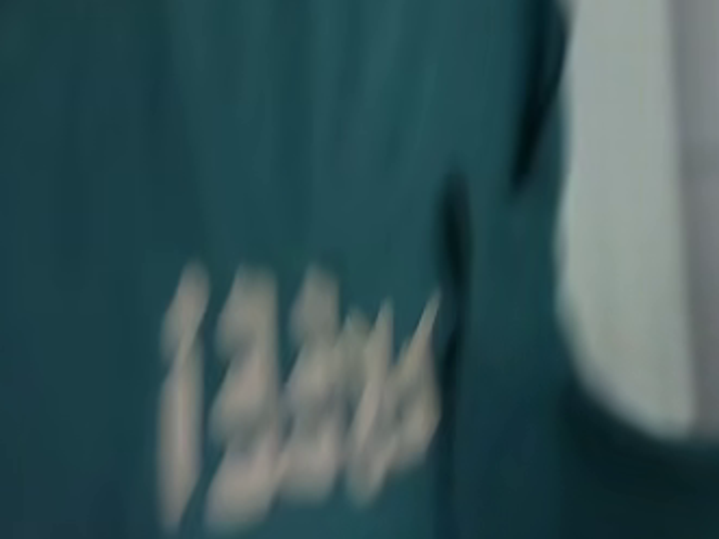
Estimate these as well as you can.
In camera coordinates, the point at (38, 535) has a depth of 26cm.
From the camera, the point at (717, 33) is more distant than the point at (257, 70) by 56cm.
In this photo, of the point at (474, 105) and the point at (652, 374), the one closer to the camera is the point at (474, 105).
Seen from the camera, the point at (659, 172) lies at a depth of 89cm.
